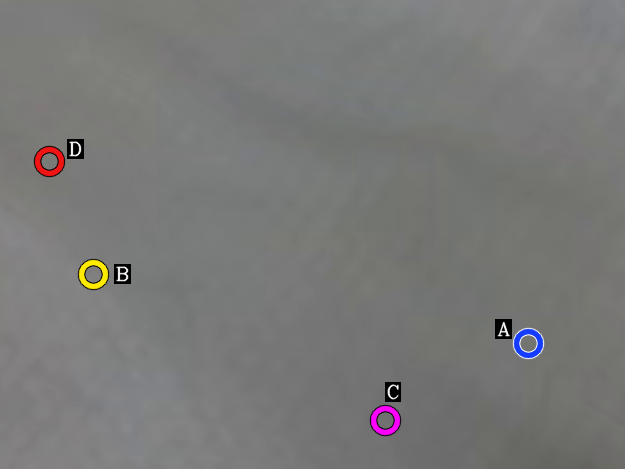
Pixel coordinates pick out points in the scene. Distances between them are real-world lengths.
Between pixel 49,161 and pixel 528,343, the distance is 0.16 m.
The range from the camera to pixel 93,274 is 0.25 m.
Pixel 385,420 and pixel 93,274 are 0.10 m apart.
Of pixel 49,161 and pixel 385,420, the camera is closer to pixel 385,420.
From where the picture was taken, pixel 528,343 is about 0.21 m away.
